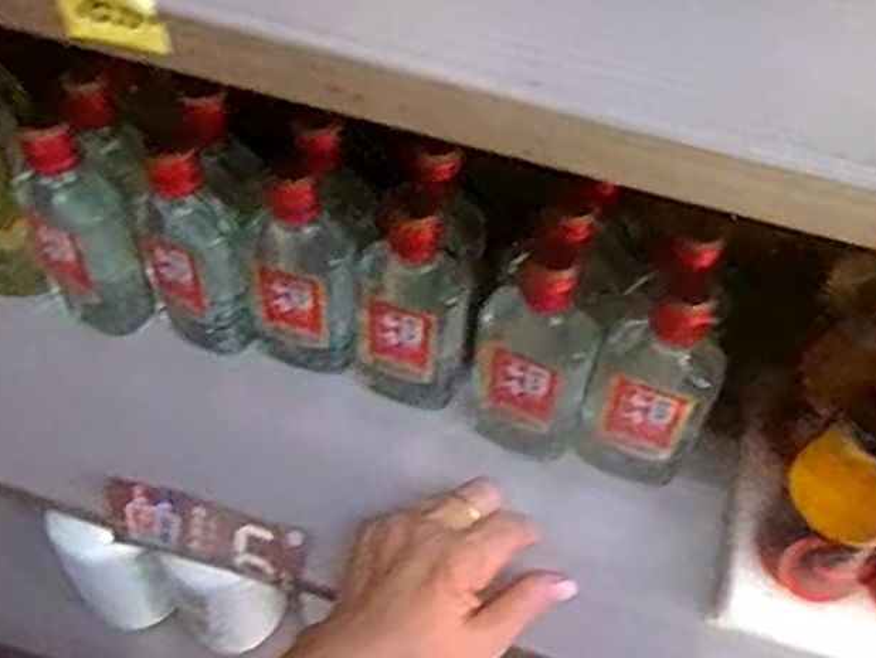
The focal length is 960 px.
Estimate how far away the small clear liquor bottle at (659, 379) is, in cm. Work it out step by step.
Opposite edges: (684, 297), (624, 477)
True size ≈ 9.6 cm
Apparent size = √((684 − 624)² + (477 − 297)²) = 190 px
Depth = focal length × true size ÷ apparent size = 960 × 9.6 ÷ 190 = 48.5 cm
